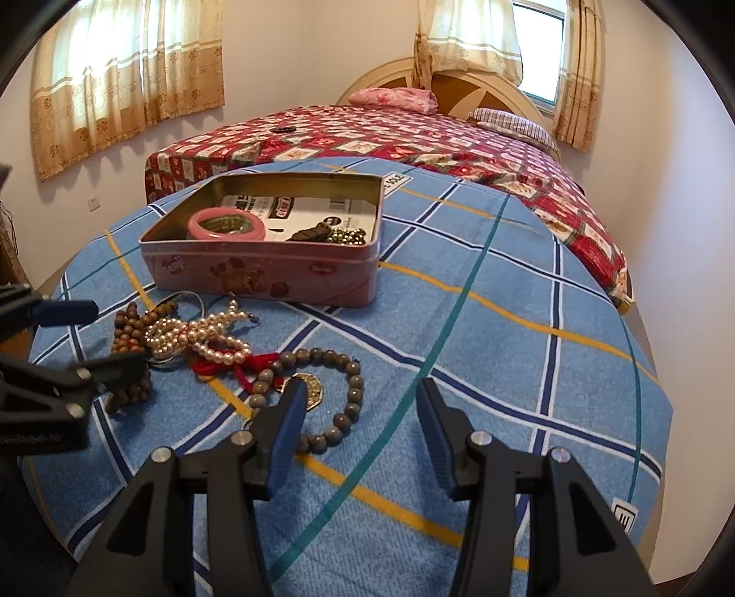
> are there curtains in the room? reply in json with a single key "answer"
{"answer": "yes"}
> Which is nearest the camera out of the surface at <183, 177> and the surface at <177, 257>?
The surface at <177, 257>.
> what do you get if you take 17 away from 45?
Taking 17 away from 45 leaves 28.
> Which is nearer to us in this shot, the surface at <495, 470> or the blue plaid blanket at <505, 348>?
The surface at <495, 470>.
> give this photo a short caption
A robot gripper reaches toward beaded jewelry on a blue plaid cloth in a bedroom.
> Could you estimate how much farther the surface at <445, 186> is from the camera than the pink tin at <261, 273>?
17.4 centimeters.
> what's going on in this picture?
Black gripper jaws are held over a surface covered in blue plaid fabric, with beaded bracelets and an open pink tin on it and a bed with a red patterned cover behind.
